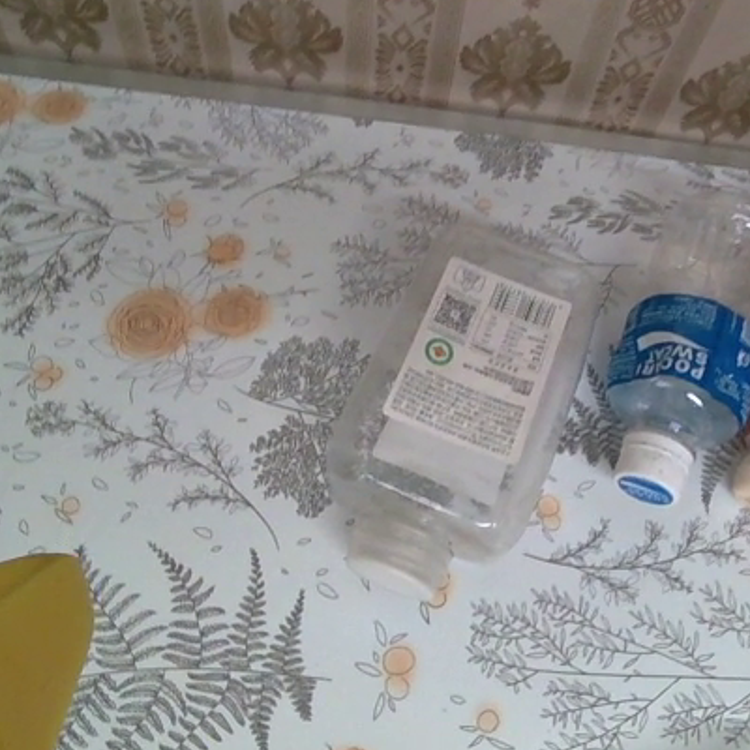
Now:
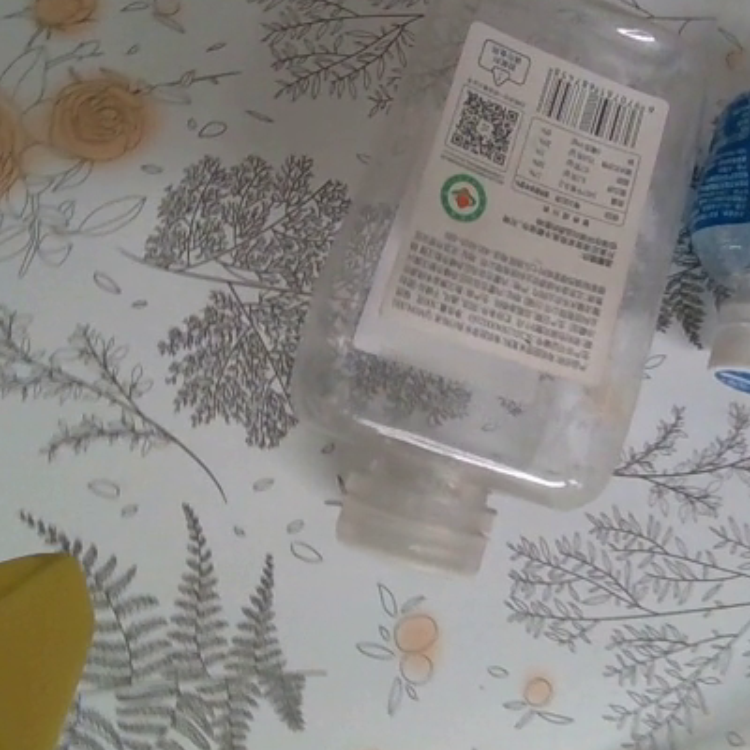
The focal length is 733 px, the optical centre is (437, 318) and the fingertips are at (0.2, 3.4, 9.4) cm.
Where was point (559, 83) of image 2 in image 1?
[503, 291]
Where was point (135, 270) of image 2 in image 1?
[242, 400]
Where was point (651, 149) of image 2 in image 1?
[559, 329]
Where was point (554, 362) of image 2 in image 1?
[489, 450]
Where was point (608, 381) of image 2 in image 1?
[524, 464]
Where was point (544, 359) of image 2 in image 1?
[483, 447]
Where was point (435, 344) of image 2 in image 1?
[415, 434]
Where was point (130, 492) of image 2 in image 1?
[218, 536]
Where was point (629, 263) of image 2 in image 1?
[541, 394]
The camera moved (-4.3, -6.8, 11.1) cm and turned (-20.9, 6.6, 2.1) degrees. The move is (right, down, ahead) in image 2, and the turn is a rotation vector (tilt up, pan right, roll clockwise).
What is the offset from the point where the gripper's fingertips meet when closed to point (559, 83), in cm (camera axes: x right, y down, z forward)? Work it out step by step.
Same point in image 1: (503, 291)
Lens distortion: small
Corrected for the turn = (503, 291) rotated by (20.9, -6.6, -2.1) degrees = (413, 6)
Parallax in x = 413 - 559 = -146 px
Pixels from centre = 413 - 437 = -24 px
Depth = (focal length * move right - pixels from centre * move ahead) / parallax = (733 * (-4.3) - (-24) * 11.1) / (-146) = (-3151.9 - (-266.4)) / (-146) = -2885.5 / (-146) = 19.8 cm
Right of the camera = (x - centre x) * depth / focal length = (559 - 437) * 19.8 / 733 = 3.3 cm
Down from the camera = (y - centre y) * depth / focal length = (83 - 318) * 19.8 / 733 = -6.3 cm
Offset = (right, down, depth) - fingertips = (3.3, -6.3, 19.8) - (0.2, 3.4, 9.4) = (3.1, -9.7, 10.4) cm
Between the fingers? no
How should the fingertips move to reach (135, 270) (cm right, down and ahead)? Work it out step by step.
Same point in image 1: (242, 400)
Lens distortion: small
Corrected for the turn = (242, 400) rotated by (20.9, -6.6, -2.1) degrees = (139, 135)
Parallax in y = 135 - 270 = -135 px
Pixels from centre = 135 - 318 = -183 px
Depth = (focal length * move down - pixels from centre * move ahead) / parallax = (733 * (-6.8) - (-183) * 11.1) / (-135) = (-4984.4 - (-2031.3)) / (-135) = -2953.1 / (-135) = 21.9 cm
Right of the camera = (x - centre x) * depth / focal length = (135 - 437) * 21.9 / 733 = -9.0 cm
Down from the camera = (y - centre y) * depth / focal length = (270 - 318) * 21.9 / 733 = -1.4 cm
Offset = (right, down, depth) - fingertips = (-9.0, -1.4, 21.9) - (0.2, 3.4, 9.4) = (-9.2, -4.8, 12.5) cm
Between the fingers? no
